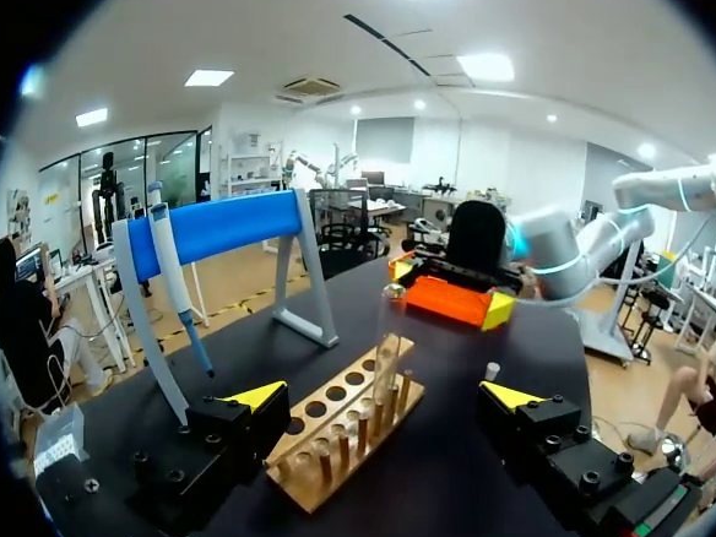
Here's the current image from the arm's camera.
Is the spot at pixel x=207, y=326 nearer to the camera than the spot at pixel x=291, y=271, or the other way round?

The spot at pixel x=207, y=326, I think.

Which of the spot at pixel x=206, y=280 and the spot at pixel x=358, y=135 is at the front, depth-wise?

Looks like the spot at pixel x=206, y=280.

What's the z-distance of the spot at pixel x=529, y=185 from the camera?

It's roughly 4.02 m from the lens.

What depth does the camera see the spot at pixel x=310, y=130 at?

Approximately 5.08 m.

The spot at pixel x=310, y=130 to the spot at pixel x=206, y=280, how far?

Looks like 4.06 m.

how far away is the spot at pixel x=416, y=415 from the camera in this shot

The spot at pixel x=416, y=415 sits about 0.31 m away.

